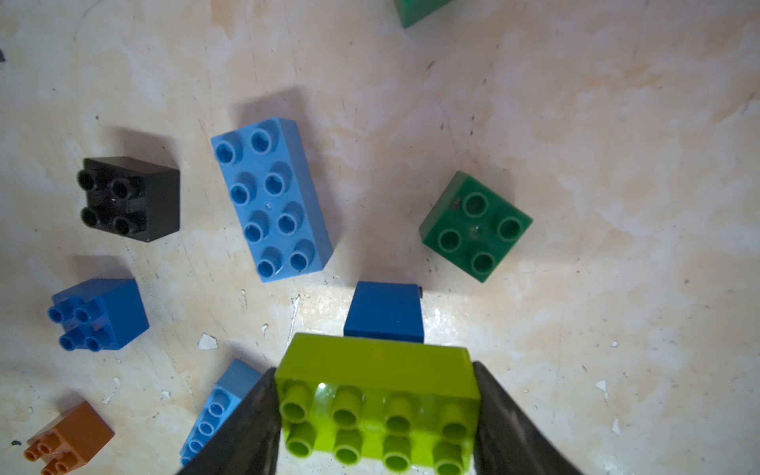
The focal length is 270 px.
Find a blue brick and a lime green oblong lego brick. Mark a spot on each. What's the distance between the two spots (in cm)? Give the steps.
Blue brick: pixel (384, 313), depth ~ 11.8 cm
Lime green oblong lego brick: pixel (377, 403), depth ~ 8.2 cm
Gap across the image ~ 1.6 cm
Depth gap = 11.8 - 8.2 = 3.6 cm
Straight-line distance = sqrt(gap across the image**2 + depth gap**2) = sqrt(1.6**2 + 3.6**2) = 3.9 cm
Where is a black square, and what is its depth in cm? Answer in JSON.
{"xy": [130, 196], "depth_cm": 11.9}
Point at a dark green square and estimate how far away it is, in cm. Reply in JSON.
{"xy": [474, 227], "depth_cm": 10.8}
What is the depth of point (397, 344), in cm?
9.4
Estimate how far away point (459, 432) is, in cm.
8.1
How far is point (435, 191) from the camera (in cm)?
12.6
